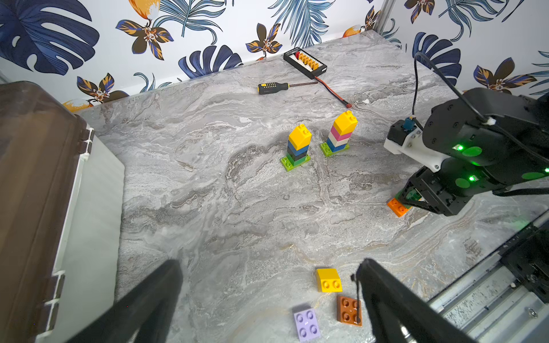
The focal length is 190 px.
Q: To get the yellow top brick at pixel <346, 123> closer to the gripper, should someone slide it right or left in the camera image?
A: left
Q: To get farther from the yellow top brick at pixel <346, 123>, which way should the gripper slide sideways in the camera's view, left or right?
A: left
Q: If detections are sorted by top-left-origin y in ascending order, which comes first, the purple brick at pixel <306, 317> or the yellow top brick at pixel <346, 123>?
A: the yellow top brick
